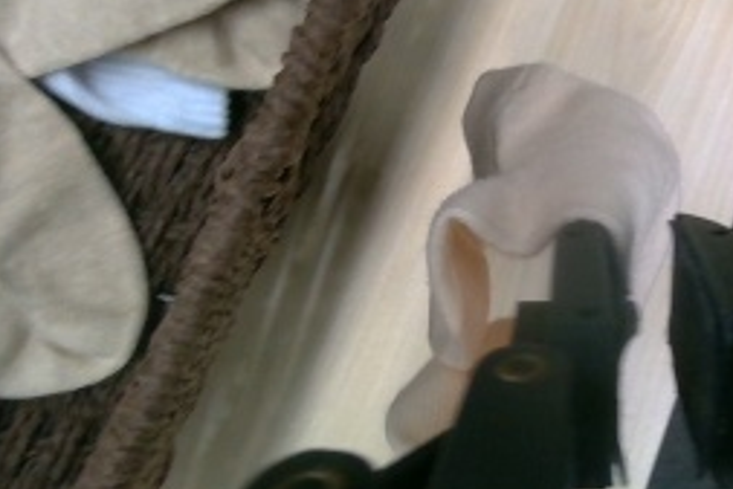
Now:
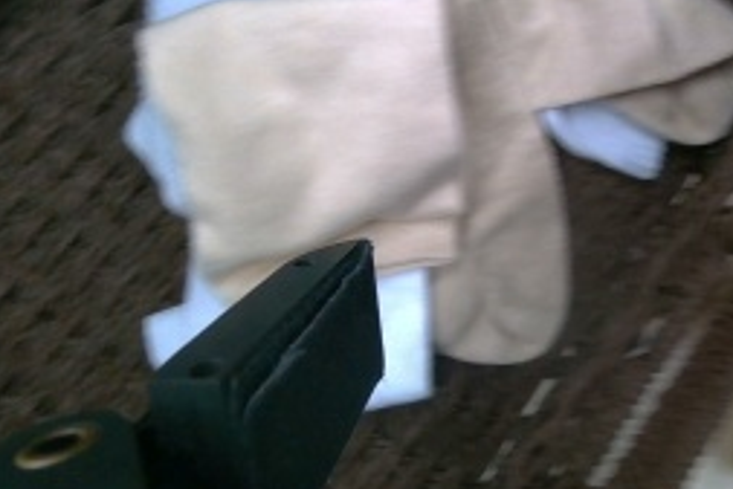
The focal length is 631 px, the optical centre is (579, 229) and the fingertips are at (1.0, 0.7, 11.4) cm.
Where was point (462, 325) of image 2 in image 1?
out of view
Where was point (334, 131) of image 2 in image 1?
out of view
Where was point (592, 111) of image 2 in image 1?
[118, 68]
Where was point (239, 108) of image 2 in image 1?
out of view
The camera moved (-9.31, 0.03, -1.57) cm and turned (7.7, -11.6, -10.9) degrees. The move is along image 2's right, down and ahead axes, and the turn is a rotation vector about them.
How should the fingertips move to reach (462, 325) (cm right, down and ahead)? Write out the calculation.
Same point in image 1: out of view, so can't triangulate
Estimated depth ≈ 22.1 cm
Right of the camera = (x − centre x) × depth ÷ focal length = (462 − 579) × 22.1 ÷ 631 = -4.1 cm
Down from the camera = (y − centre y) × depth ÷ focal length = (325 − 229) × 22.1 ÷ 631 = 3.4 cm
From the fingertips = (right, down, depth) − fingertips = (-4.1, 3.4, 22.1) − (1.0, 0.7, 11.4) = (-5.1, 2.7, 10.7) cm
If I closed now, would that point be between the fingertips? no
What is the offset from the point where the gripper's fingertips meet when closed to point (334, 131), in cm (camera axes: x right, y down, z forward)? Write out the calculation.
Same point in image 1: out of view, so can't triangulate
Estimated depth ≈ 17.8 cm
Right of the camera = (x − centre x) × depth ÷ focal length = (334 − 579) × 17.8 ÷ 631 = -6.9 cm
Down from the camera = (y − centre y) × depth ÷ focal length = (131 − 229) × 17.8 ÷ 631 = -2.8 cm
From the fingertips = (right, down, depth) − fingertips = (-6.9, -2.8, 17.8) − (1.0, 0.7, 11.4) = (-7.9, -3.5, 6.4) cm
If I closed now, would that point be between the fingertips? no
